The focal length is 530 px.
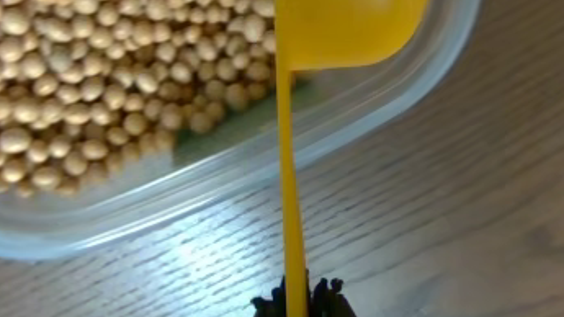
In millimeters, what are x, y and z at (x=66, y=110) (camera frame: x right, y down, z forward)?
(-60, -13, 148)

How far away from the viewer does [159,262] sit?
233 mm

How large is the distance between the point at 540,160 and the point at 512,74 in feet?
0.156

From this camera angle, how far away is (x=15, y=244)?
139mm

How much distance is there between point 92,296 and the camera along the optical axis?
23.4cm

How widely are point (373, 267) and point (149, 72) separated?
0.149m

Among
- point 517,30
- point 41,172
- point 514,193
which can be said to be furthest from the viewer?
point 514,193

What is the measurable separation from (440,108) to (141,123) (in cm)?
13.1

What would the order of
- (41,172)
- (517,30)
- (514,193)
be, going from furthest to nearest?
(514,193)
(517,30)
(41,172)

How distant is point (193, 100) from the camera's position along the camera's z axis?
16.1 centimetres

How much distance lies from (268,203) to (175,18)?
0.322ft

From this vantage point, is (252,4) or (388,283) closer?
(252,4)

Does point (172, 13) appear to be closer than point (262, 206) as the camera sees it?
Yes

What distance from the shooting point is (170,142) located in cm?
15.5

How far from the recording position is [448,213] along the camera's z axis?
249mm

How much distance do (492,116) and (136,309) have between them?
0.182 meters

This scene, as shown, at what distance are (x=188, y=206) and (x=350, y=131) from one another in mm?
49

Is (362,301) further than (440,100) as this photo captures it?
Yes

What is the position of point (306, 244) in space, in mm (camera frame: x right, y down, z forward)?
(11, 39, 242)

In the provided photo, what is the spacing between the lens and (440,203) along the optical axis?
0.246 m

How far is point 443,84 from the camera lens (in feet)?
0.734

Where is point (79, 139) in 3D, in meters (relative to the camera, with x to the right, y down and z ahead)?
(-0.058, -0.005, 0.153)

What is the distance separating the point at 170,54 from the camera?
0.158 metres
